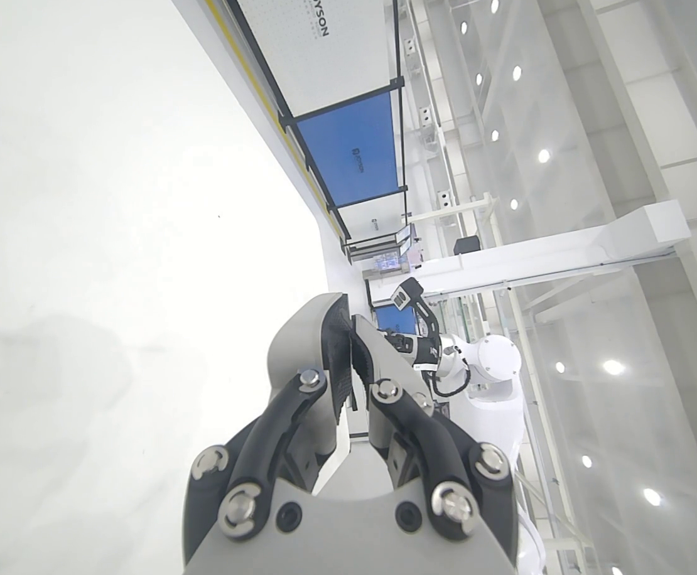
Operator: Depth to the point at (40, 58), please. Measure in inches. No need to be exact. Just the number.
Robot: 7
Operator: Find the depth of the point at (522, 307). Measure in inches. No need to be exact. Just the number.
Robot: 201
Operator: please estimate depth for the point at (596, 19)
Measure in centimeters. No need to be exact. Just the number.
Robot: 303
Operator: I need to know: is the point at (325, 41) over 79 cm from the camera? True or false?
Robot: true
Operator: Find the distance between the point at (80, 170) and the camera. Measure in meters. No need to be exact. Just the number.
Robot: 0.18
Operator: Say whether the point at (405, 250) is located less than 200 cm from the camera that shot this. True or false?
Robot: false
